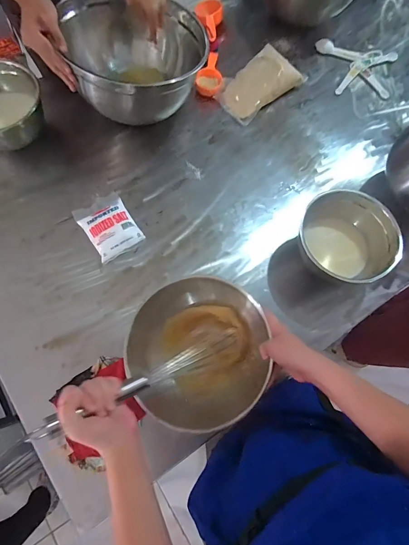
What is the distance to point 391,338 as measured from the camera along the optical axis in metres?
1.088

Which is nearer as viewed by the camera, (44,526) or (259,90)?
(259,90)

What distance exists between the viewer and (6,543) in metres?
1.016

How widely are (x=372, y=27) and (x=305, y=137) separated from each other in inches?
15.93

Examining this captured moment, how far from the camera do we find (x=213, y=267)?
66.1 cm

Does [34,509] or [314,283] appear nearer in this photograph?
[314,283]

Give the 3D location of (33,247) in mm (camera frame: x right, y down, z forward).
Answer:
(-356, -52, 655)

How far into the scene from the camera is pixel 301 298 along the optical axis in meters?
0.658

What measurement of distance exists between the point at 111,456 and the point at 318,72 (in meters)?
0.932

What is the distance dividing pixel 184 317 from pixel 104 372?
18.2 centimetres

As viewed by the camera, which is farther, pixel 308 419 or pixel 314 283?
pixel 314 283

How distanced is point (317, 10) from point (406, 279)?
27.60 inches

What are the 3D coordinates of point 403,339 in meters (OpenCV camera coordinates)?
(0.666, 0.223, 1.053)

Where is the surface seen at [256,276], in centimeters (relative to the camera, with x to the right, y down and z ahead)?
(10.9, 0.8, 65.8)

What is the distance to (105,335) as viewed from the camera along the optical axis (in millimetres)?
616

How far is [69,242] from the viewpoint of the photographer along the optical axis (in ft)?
2.172

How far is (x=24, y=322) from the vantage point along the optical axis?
0.632 m

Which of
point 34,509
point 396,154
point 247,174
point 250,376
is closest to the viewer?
point 250,376

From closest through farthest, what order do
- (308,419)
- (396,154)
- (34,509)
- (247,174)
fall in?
1. (308,419)
2. (396,154)
3. (247,174)
4. (34,509)

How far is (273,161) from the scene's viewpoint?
759 millimetres

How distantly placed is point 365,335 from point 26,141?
4.000 ft

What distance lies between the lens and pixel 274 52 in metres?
0.793

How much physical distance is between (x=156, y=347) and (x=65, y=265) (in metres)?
0.267
